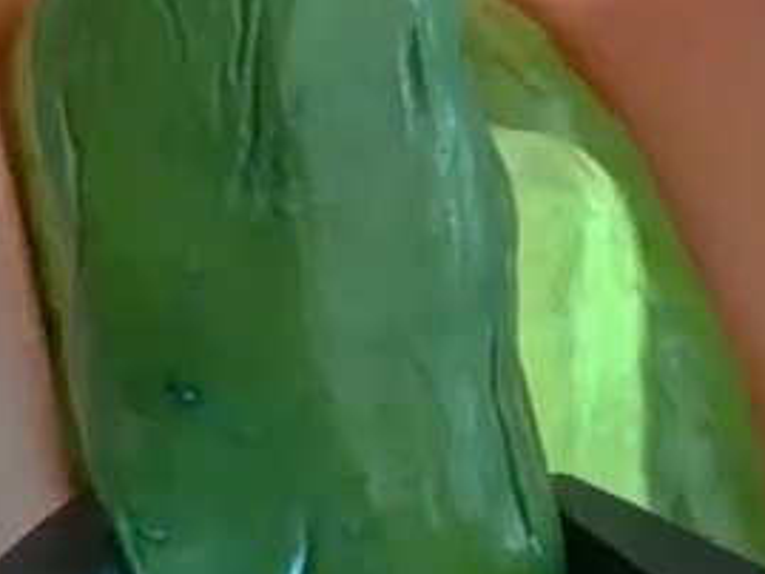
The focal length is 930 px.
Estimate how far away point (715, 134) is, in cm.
18.3
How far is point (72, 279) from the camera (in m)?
0.087
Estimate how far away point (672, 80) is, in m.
0.190
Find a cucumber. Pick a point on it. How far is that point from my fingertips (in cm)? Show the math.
Where the fingertips would meet: at (342, 529), depth ≈ 10.9 cm
Cucumber: at (280, 237), depth ≈ 8.0 cm
Forward = object depth − fingertip depth = 8.0 − 10.9 = -2.9 cm
Right of the fingertips ≈ -0.8 cm
Down from the fingertips ≈ -3.0 cm
Distance = √(forward² + right² + down²) = √((-2.9)² + (-0.8)² + (-3.0)²) = 4.2 cm
